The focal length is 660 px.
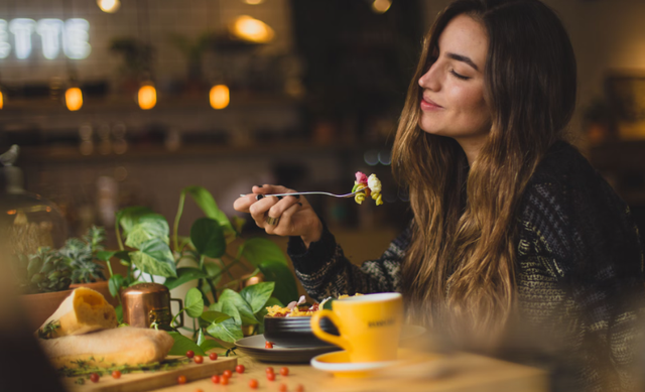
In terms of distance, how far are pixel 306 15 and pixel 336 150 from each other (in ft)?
3.50

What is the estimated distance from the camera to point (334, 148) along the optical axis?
5.04 m

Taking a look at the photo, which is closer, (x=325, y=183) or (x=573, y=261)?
(x=573, y=261)

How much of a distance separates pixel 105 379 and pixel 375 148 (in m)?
4.48

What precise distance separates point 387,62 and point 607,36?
1.93m

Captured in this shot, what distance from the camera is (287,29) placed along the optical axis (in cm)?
514

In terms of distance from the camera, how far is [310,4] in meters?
5.07

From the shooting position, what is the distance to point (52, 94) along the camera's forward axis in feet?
14.6

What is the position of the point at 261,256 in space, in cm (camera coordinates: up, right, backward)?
(-12, -12, -132)

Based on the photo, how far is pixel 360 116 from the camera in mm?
5055

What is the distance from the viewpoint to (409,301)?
1.42 metres

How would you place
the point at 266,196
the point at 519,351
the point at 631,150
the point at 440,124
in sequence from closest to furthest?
the point at 519,351 < the point at 266,196 < the point at 440,124 < the point at 631,150

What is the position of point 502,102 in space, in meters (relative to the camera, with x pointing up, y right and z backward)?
(0.19, 0.36, -1.31)

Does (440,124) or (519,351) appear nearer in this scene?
(519,351)

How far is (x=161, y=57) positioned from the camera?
4.92m

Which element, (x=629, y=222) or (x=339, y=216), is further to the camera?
(x=339, y=216)

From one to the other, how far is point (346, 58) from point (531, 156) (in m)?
3.96

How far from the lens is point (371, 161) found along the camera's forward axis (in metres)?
5.18

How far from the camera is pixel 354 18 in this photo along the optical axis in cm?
518

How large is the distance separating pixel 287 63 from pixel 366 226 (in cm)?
137

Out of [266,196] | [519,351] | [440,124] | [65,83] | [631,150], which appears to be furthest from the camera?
[631,150]

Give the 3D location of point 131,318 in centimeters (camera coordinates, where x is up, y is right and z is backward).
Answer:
(-19, -29, -100)

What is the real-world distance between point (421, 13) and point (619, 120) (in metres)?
1.84
